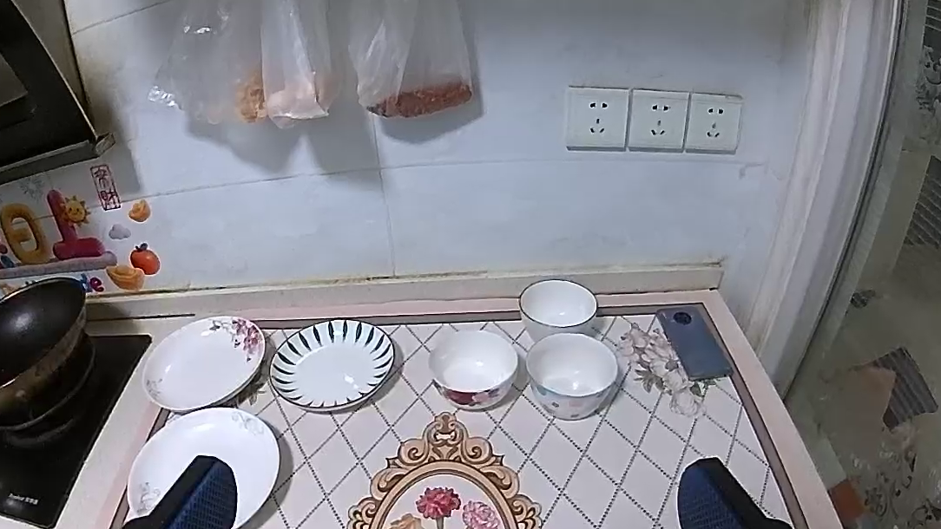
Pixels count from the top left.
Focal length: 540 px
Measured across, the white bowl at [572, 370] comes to 116 mm.
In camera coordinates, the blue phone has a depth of 765 mm.
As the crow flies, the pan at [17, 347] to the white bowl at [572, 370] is 914 mm.
